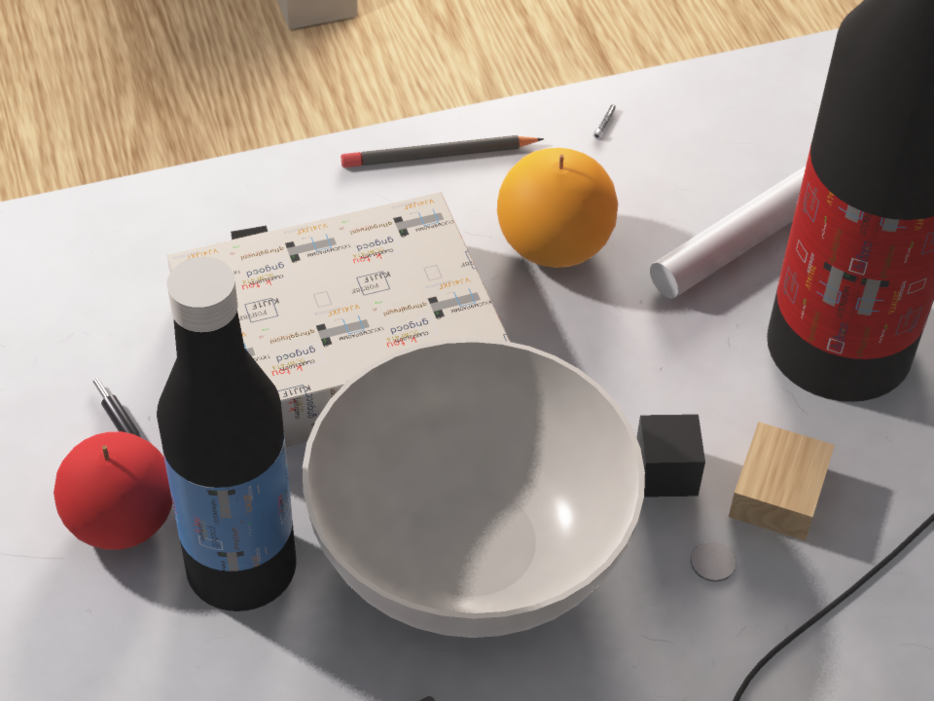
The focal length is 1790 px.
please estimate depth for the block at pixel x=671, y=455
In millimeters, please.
about 982 mm

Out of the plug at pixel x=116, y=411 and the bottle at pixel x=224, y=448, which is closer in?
the bottle

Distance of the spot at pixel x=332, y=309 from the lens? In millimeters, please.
about 1029 mm

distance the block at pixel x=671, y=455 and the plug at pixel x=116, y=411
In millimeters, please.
about 317 mm

